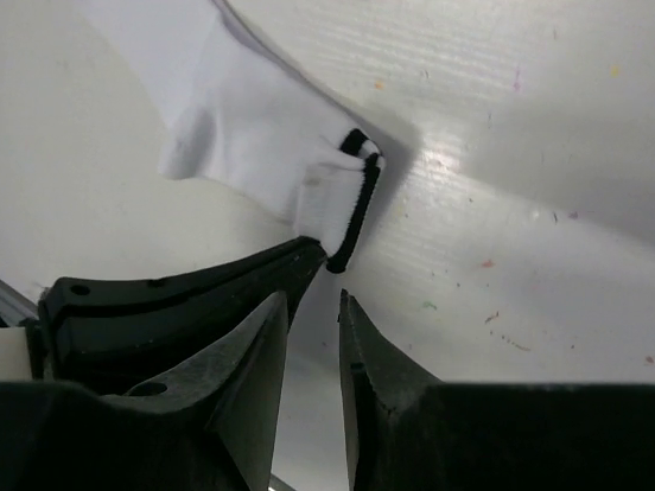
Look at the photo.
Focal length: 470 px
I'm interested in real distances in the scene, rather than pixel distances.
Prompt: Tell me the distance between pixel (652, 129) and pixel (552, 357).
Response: I'd say 104 millimeters.

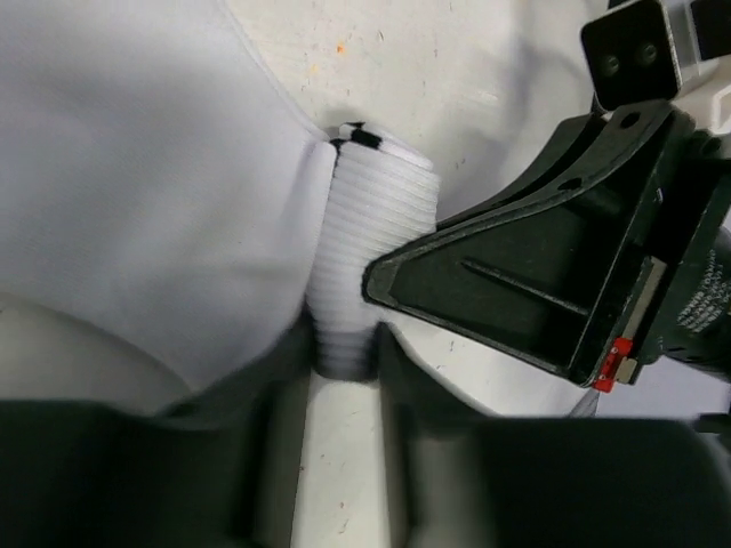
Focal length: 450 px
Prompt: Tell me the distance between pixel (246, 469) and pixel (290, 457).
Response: I'd say 50 millimeters.

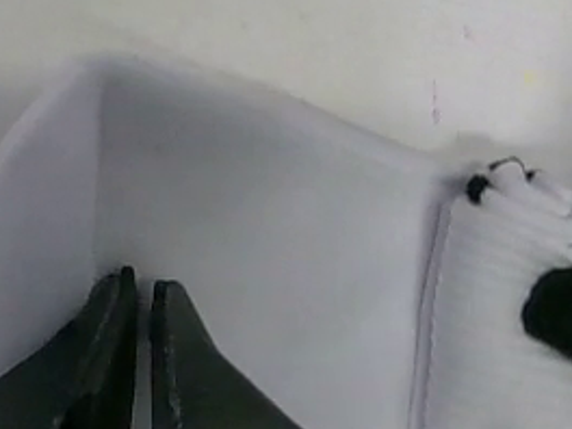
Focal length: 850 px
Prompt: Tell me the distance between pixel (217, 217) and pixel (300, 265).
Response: I'd say 22 millimeters.

